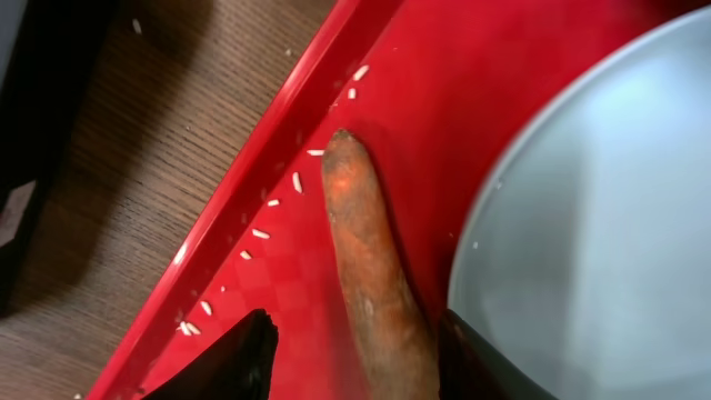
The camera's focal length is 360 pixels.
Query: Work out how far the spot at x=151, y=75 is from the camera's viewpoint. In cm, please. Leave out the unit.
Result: 11.8
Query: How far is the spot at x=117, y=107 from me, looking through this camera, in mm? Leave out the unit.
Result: 120
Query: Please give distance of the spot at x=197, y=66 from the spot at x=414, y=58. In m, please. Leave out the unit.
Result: 0.072
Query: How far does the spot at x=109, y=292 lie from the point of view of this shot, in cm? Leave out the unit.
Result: 14.3
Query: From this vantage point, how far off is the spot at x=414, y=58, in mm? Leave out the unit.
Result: 119
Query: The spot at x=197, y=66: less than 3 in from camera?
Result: Nope.
